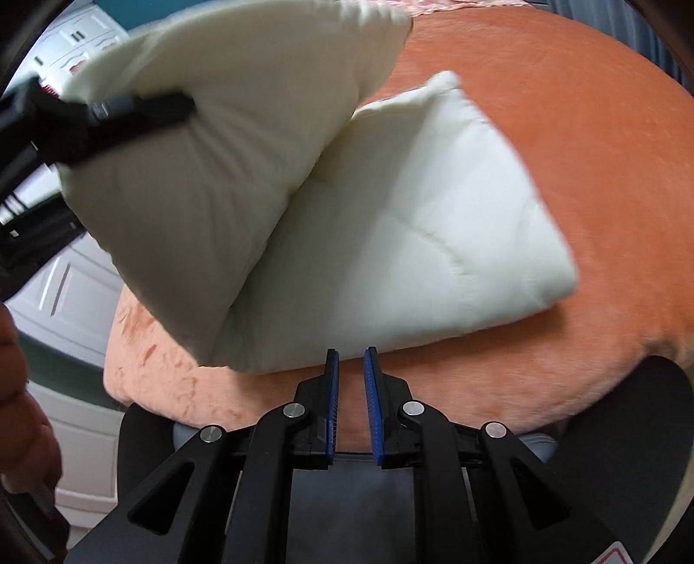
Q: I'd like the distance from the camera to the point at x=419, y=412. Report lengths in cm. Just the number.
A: 7.4
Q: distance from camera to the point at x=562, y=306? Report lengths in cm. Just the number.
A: 13.9
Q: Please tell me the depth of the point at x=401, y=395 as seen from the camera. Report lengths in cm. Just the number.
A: 8.7
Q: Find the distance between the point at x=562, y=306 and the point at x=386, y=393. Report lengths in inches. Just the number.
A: 5.7
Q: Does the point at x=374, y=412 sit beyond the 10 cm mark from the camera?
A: no
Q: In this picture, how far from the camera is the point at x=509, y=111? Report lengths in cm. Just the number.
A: 21.9
